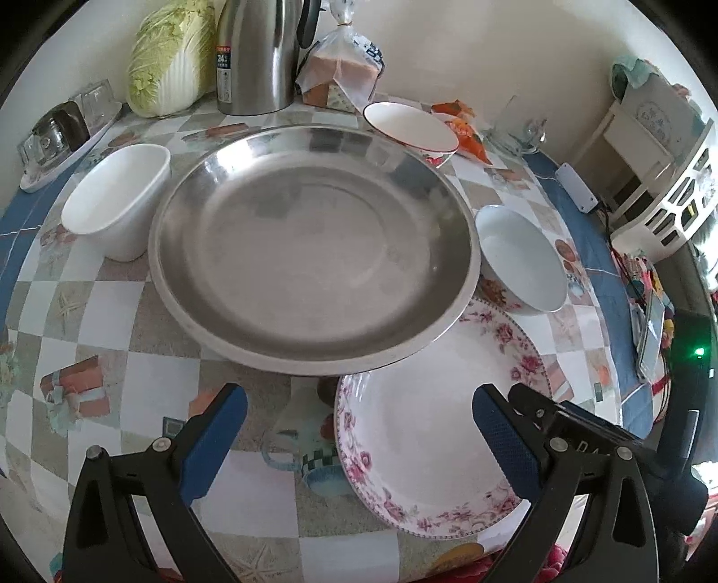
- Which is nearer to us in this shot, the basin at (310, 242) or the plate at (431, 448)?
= plate
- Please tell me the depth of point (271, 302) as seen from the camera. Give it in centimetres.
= 17.5
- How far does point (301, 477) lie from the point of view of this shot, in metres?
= 0.152
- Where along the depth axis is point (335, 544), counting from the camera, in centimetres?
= 13.4
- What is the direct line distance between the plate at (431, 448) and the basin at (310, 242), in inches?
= 6.9
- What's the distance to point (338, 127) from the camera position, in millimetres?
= 225
